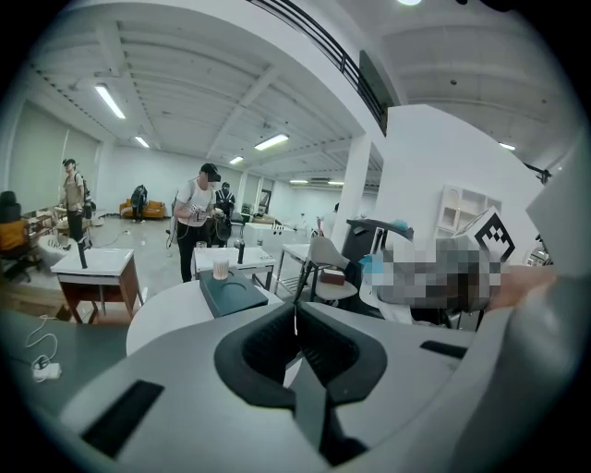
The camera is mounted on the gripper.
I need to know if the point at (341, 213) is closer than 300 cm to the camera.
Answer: Yes.
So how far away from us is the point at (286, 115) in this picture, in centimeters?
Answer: 211.2 cm.
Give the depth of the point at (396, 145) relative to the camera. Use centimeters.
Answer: 219.1 cm.
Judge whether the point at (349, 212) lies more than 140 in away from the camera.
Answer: No.
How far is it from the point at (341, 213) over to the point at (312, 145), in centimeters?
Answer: 219.3 cm.
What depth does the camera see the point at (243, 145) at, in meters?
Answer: 3.794 m.
